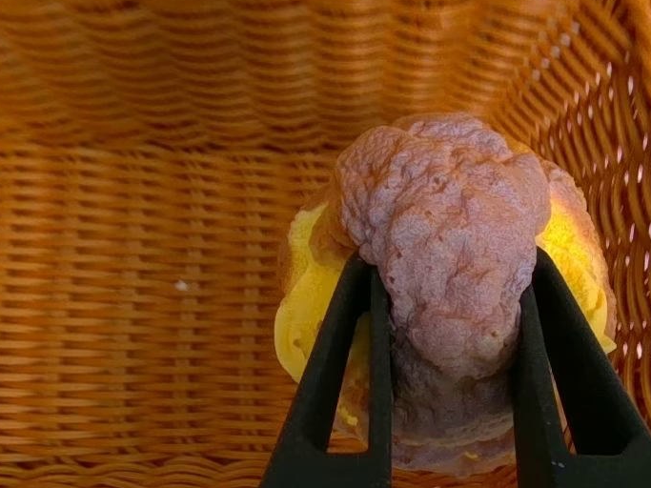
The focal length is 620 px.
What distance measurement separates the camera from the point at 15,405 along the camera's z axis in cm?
23.1

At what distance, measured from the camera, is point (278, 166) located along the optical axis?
248mm

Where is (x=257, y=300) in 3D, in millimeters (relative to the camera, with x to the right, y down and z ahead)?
(-25, 22, 236)

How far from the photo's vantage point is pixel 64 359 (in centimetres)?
23.5

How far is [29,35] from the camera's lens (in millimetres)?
203

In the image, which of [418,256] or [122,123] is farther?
[122,123]

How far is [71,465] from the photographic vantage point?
222 mm

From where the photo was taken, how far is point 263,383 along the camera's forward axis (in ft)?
0.75

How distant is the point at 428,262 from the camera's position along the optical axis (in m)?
0.11

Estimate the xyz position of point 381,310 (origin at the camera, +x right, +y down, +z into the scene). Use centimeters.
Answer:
(1.1, 1.3, 11.6)

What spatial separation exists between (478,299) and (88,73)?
16.4 cm

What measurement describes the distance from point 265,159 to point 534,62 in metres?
0.11

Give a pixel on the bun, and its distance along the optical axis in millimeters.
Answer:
(446, 263), 113 millimeters

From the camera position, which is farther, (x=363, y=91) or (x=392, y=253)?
(x=363, y=91)

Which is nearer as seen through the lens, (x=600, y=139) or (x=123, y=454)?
(x=600, y=139)

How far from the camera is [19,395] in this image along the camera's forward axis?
232 mm

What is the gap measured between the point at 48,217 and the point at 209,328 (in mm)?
75

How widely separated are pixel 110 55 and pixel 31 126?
2.24 inches
